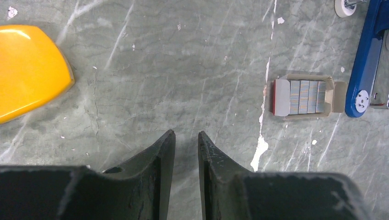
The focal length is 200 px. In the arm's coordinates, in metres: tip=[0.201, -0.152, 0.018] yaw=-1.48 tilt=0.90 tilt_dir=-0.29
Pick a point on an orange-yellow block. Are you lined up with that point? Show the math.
Orange-yellow block: at (27, 68)
Where the gripper would land, going straight down: (179, 131)
Offset right in the image ~ -0.092 m
Offset up in the image ~ 0.042 m
Image right, in the arm's axes = (cos(yaw), sin(yaw)) = (cos(-1.48), sin(-1.48)) = (0.091, -0.996)
Image up, in the arm's axes = (-sin(yaw), cos(yaw)) = (0.996, 0.091)
Move = offset right * image right + offset up * image up = -0.092 * (0.091, -0.996) + 0.042 * (0.996, 0.091) = (0.033, 0.095) m
Target = tip + move = (0.201, -0.152) + (0.033, 0.095) = (0.234, -0.057) m
Distance to move = sqrt(0.033**2 + 0.095**2) = 0.101 m
Lined up (within 0.02 m)? 0.101 >= 0.02, so no
